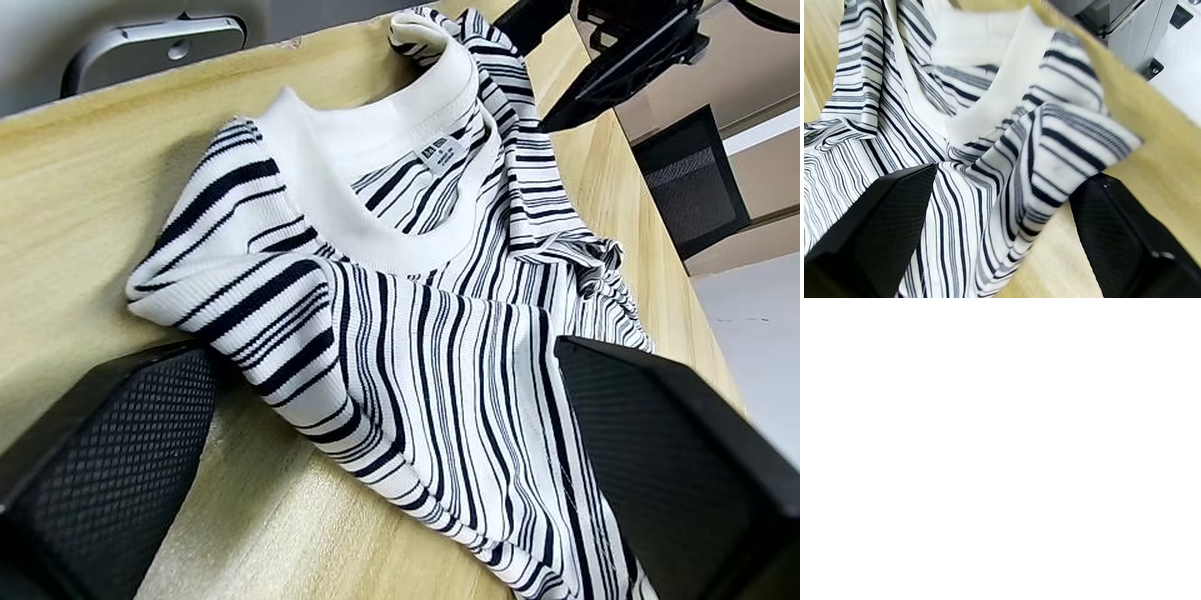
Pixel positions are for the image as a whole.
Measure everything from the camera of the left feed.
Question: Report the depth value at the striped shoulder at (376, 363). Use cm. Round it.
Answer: 11

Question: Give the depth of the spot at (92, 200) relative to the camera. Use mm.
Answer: 79

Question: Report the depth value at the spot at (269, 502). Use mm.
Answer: 95

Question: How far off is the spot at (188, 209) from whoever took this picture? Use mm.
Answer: 84

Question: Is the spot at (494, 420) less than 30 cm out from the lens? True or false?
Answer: True.

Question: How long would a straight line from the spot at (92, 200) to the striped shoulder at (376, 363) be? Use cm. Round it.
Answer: 8

